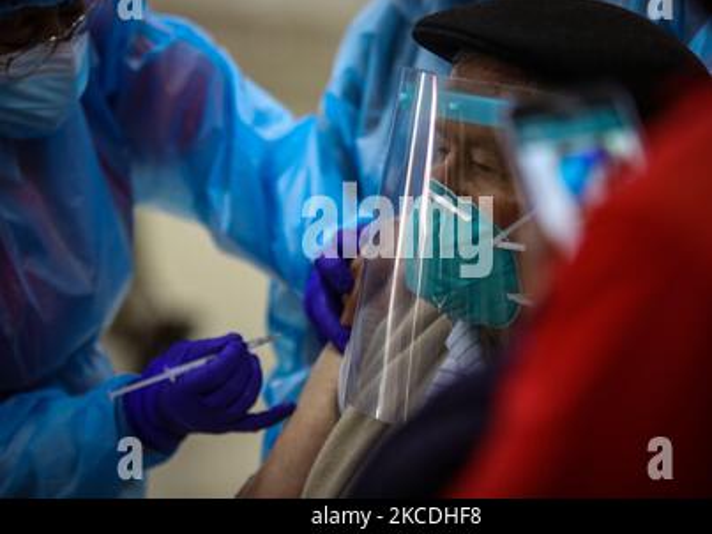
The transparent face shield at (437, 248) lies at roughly 114 cm from the camera.
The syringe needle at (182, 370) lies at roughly 133 cm from the camera.
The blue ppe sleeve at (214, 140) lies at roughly 157 cm from the camera.
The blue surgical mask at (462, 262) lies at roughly 115 cm from the camera.
